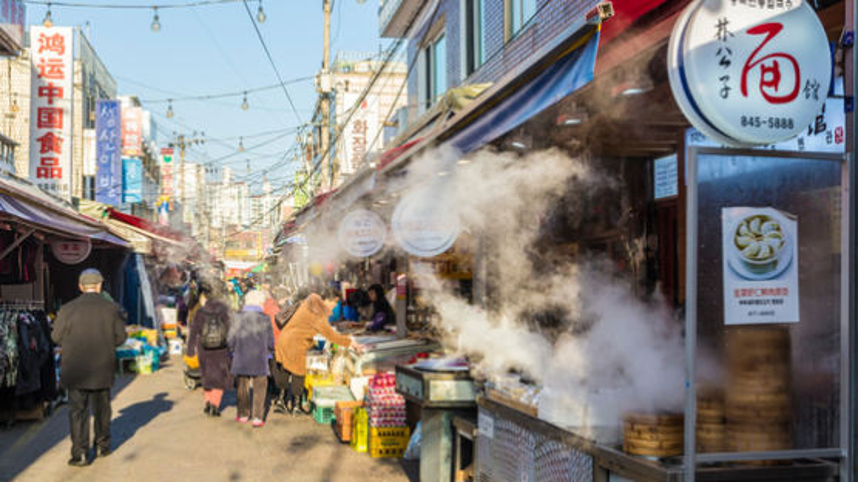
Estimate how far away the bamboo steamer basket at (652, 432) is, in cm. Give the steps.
Edge pixels: (622, 435), (683, 435)
Actual span: about 29.3 cm
Span in pixels = 683 - 622 = 61 px
Focal length: about 770 px
Depth = focal length * actual span / span in pixels = 770 * 29.3 / 61 = 369.9 cm
